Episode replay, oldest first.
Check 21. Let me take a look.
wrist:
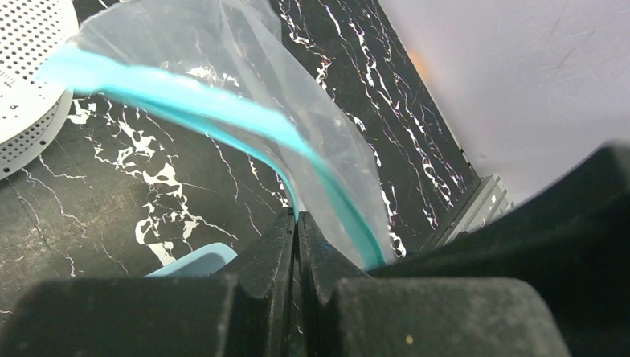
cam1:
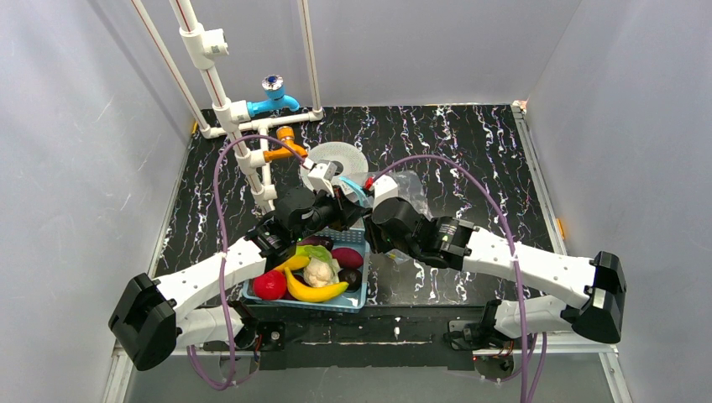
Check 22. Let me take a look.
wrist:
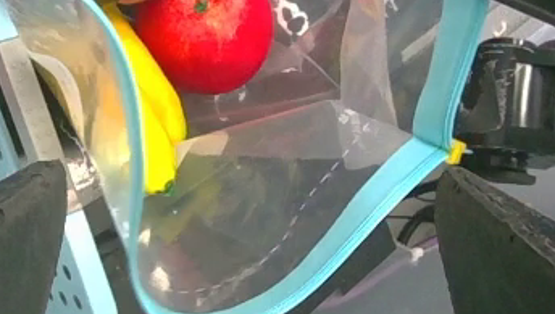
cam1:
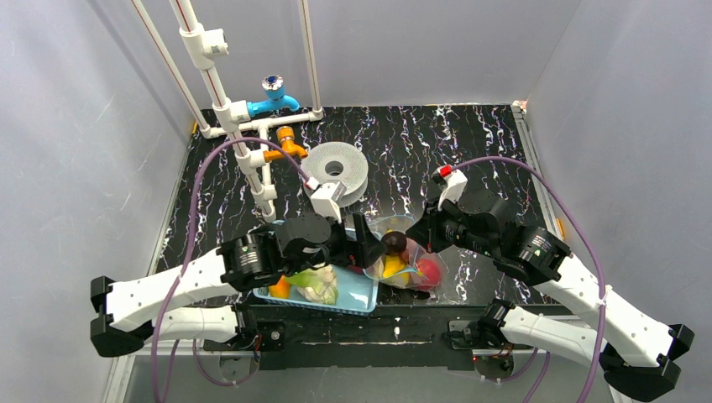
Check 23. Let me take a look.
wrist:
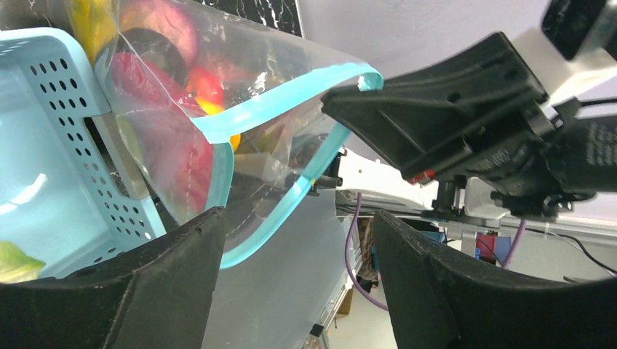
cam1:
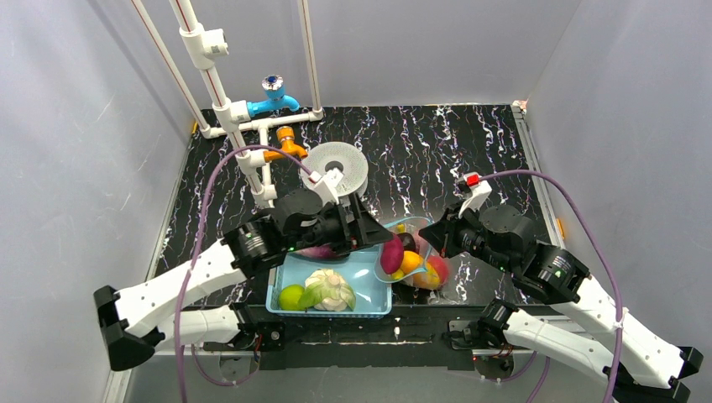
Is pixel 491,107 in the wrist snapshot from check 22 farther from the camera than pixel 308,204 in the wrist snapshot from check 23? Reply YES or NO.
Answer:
NO
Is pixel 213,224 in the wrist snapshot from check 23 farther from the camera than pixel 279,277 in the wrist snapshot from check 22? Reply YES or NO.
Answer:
NO
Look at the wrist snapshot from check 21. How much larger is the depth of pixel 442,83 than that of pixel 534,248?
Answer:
53.5 centimetres
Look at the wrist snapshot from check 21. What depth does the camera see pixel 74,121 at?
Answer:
27.0 centimetres
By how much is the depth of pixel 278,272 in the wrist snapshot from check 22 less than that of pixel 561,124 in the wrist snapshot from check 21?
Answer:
35.6 centimetres
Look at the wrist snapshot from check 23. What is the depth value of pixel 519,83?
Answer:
18.1 centimetres
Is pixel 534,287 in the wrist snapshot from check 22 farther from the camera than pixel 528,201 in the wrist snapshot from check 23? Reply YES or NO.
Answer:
NO
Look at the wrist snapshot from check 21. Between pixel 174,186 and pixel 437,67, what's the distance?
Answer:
54.6 centimetres
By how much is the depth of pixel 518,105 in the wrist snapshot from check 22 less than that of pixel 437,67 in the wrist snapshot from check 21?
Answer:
24.5 centimetres
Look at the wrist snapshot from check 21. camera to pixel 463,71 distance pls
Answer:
63.5 centimetres
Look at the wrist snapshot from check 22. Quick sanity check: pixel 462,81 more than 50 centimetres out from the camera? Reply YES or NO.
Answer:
NO
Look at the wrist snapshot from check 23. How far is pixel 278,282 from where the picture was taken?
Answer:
62.7 centimetres
